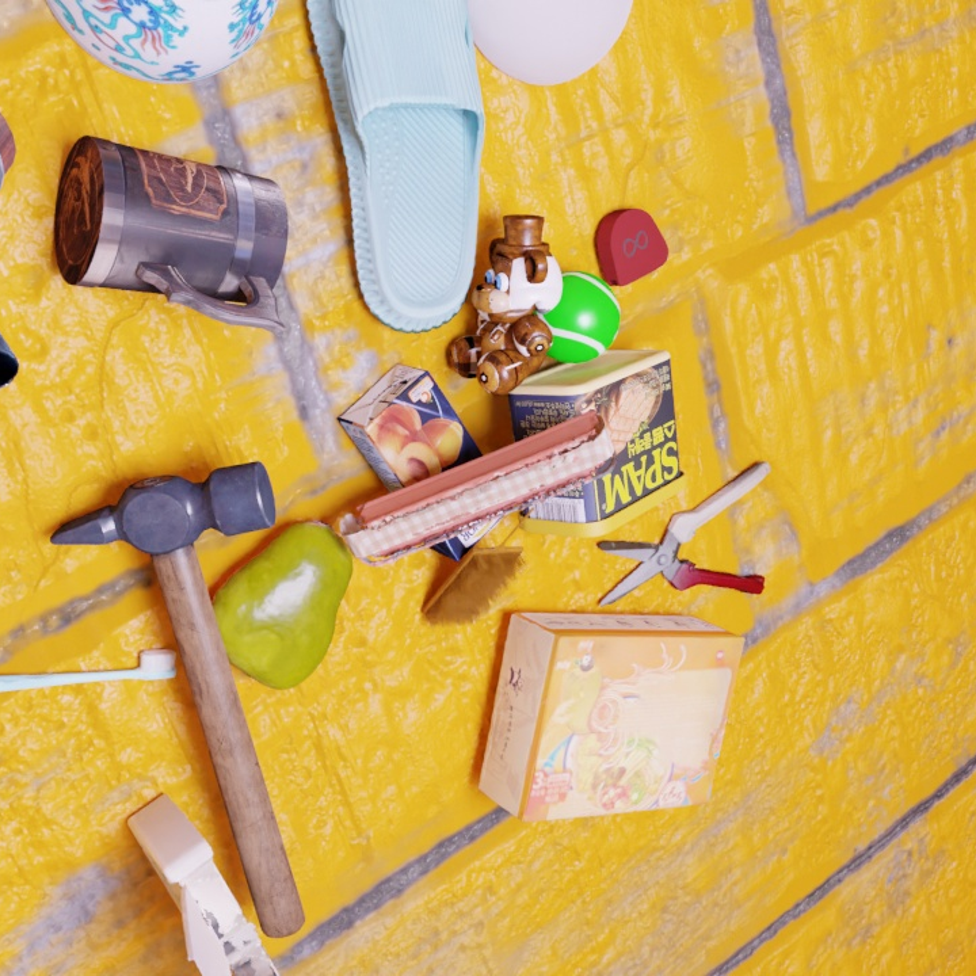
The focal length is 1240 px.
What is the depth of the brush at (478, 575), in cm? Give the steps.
Opposite edges: (510, 545), (438, 624)
True size across the view ≈ 7.5 cm
Apparent size = √((510 − 438)² + (624 − 545)²) = 107 px
Depth = focal length × true size / apparent size = 1240 × 7.5 / 107 = 86.9 cm
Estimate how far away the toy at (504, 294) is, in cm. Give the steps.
Opposite edges: (539, 216), (470, 377)
True size across the view ≈ 11.7 cm
Apparent size = √((539 − 470)² + (377 − 216)²) = 175 px
Depth = focal length × true size / apparent size = 1240 × 11.7 / 175 = 82.9 cm
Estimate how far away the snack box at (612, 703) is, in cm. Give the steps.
Opposite edges: (490, 718), (727, 718)
True size across the view ≈ 18.6 cm
Apparent size = 727 − 490 = 237 px
Depth = focal length × true size / apparent size = 1240 × 18.6 / 237 = 97.3 cm
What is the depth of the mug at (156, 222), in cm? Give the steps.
Opposite edges: (55, 207), (284, 260)
True size across the view ≈ 13.0 cm
Apparent size = √((284 − 55)² + (260 − 207)²) = 235 px
Depth = focal length × true size / apparent size = 1240 × 13.0 / 235 = 68.6 cm
